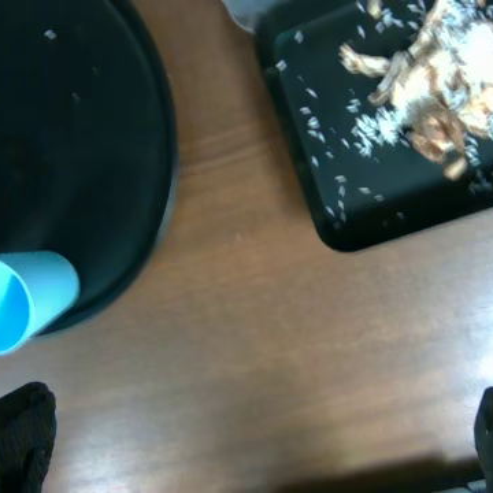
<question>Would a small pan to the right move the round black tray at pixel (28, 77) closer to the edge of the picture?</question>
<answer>yes</answer>
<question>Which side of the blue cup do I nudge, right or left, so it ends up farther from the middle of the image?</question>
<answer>right</answer>
